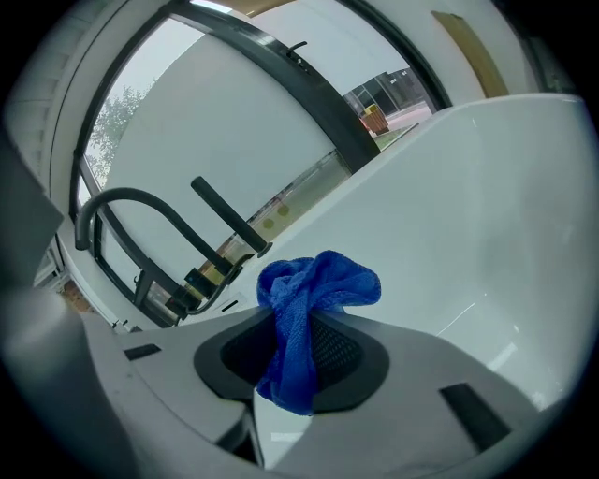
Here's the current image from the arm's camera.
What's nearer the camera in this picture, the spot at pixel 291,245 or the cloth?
cloth
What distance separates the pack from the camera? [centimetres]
Not in frame
